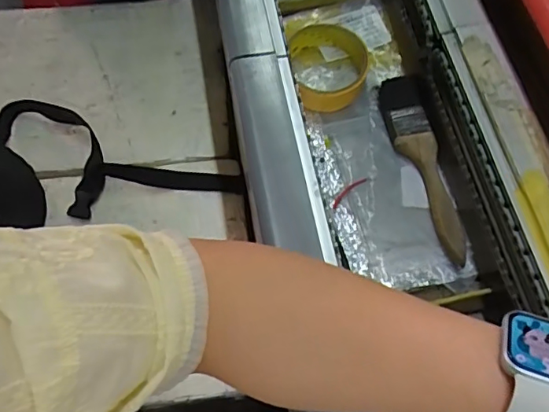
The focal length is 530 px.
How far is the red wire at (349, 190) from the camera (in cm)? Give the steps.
Edges: (331, 208), (367, 177)
Actual size across the view ≈ 4.4 cm
Size in pixels = √((367 − 331)² + (208 − 177)²) = 48 px
Depth = focal length × actual size / size in pixels = 530 × 4.4 / 48 = 48.6 cm
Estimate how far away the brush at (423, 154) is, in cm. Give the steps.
Edges: (397, 77), (454, 265)
Actual size across the view ≈ 18.2 cm
Size in pixels = √((454 − 397)² + (265 − 77)²) = 196 px
Depth = focal length × actual size / size in pixels = 530 × 18.2 / 196 = 49.2 cm
